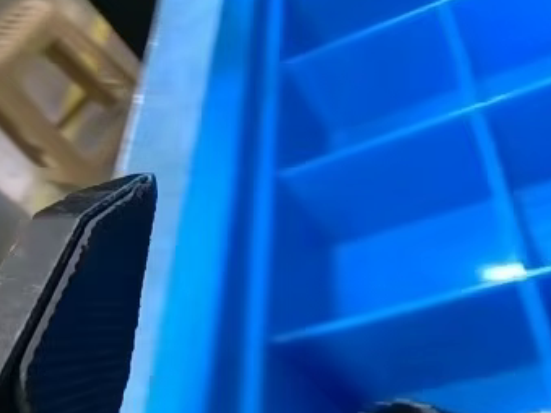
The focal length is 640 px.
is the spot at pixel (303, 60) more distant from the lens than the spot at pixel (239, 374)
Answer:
Yes
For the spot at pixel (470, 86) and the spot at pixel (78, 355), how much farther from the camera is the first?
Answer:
3.8 in
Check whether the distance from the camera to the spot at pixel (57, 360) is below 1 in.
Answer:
No
